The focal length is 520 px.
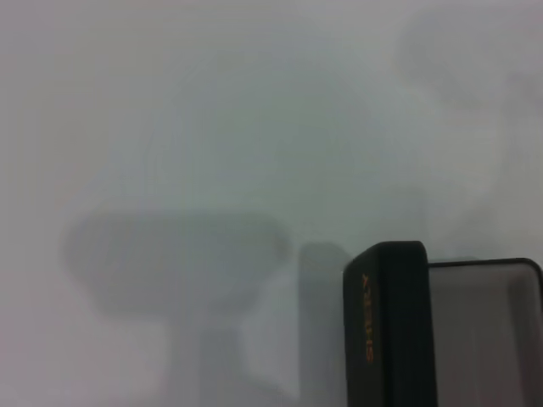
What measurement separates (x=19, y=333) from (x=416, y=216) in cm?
20.6

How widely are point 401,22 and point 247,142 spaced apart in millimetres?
108

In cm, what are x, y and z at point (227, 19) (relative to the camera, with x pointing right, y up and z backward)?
(-2.2, 10.6, -29.5)

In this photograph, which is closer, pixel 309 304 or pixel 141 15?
pixel 309 304

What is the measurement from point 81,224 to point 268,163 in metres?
0.102

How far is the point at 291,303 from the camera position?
0.253 m

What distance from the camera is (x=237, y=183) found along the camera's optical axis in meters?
0.271

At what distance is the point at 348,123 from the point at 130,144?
0.386ft

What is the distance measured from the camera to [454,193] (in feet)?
0.857

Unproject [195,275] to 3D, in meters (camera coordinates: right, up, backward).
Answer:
(-0.035, -0.035, -0.259)

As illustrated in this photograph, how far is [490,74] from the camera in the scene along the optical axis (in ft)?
0.903

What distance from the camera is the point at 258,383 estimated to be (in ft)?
0.808

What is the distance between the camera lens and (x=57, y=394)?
0.825ft

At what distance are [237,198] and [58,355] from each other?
11.7 cm

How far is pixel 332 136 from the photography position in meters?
0.274

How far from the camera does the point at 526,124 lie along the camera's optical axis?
0.878ft

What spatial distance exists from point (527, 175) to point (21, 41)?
0.287 metres

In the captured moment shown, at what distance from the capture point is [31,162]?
0.924 ft

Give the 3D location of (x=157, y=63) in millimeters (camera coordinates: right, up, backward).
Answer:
(-61, 80, -292)
